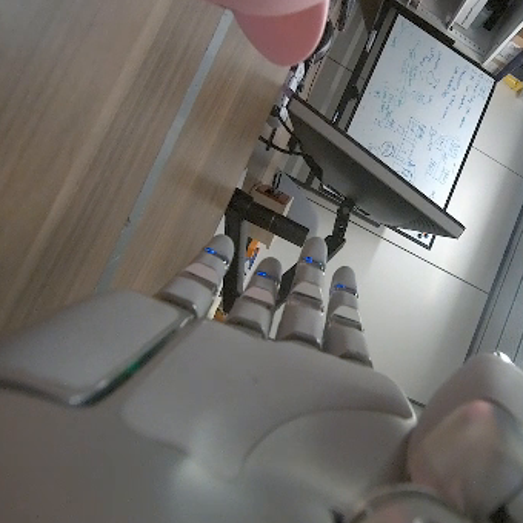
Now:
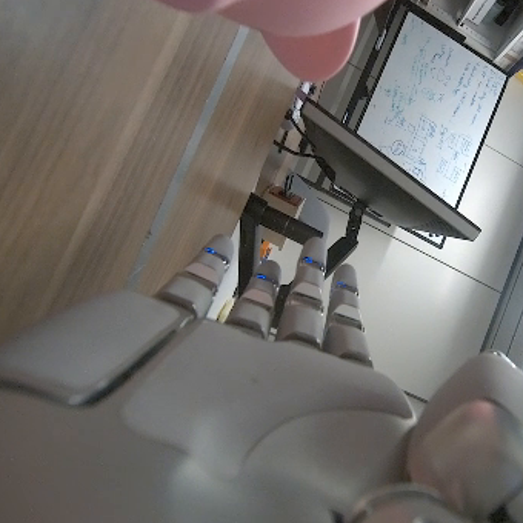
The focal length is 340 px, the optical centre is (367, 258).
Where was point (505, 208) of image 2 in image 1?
[493, 210]
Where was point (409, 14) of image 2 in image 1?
[400, 17]
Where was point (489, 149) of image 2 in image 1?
[478, 152]
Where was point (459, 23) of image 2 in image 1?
[448, 27]
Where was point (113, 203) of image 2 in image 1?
[89, 188]
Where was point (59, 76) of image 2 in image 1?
[31, 53]
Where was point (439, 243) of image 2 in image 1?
[427, 244]
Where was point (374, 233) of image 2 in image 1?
[363, 233]
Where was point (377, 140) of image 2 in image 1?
[367, 141]
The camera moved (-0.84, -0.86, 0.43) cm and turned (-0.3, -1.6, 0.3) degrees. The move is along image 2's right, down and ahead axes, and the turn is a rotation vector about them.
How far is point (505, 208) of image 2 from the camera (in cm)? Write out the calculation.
Match in image 1: (493, 210)
Lens distortion: small
Corrected for the turn = (493, 210) rotated by (0.3, 1.6, -0.3) degrees = (504, 207)
Disparity in x = 504 - 505 = -1 px, too small to triangulate
Depth ≈ 247.1 cm
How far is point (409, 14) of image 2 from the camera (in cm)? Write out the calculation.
Match in image 1: (400, 17)
Lens distortion: small, but non-square pixels can throw off triangulation
Depth ≈ 210.6 cm
